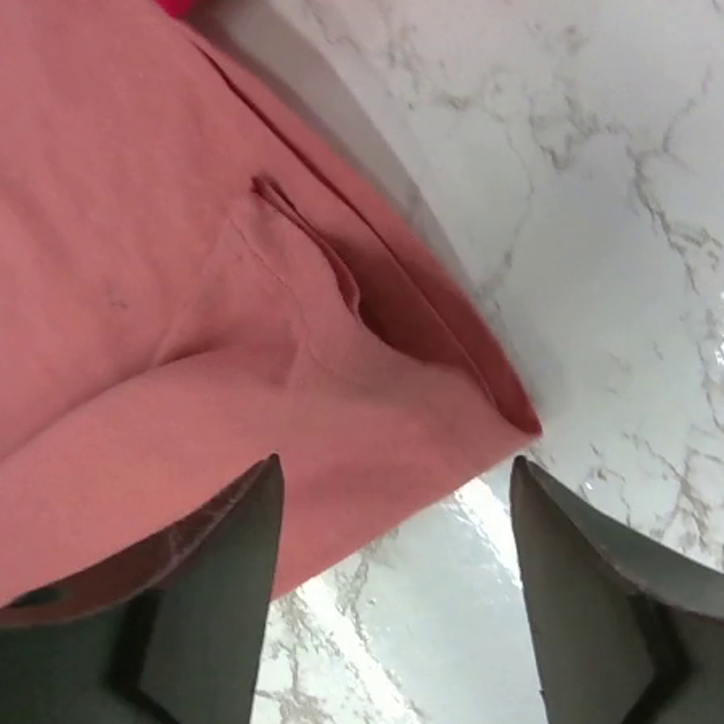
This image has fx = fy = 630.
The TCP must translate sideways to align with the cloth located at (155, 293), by 0.09 meters to the left.
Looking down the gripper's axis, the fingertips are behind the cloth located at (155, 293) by 0.09 meters.
